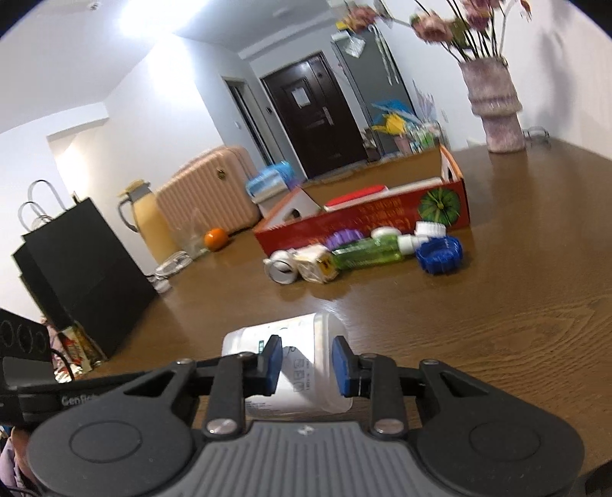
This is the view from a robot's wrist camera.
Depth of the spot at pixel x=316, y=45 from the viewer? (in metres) I'd estimate 3.548 metres.
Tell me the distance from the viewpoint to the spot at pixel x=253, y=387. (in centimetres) Roughly 9.5 centimetres.
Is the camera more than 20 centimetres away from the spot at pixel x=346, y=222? Yes
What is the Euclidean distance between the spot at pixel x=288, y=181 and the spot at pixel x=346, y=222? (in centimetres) Just about 38.1 centimetres.
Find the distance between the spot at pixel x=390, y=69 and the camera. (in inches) 92.1 inches, roughly.
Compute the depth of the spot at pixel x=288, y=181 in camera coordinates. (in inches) Close to 28.1 inches.
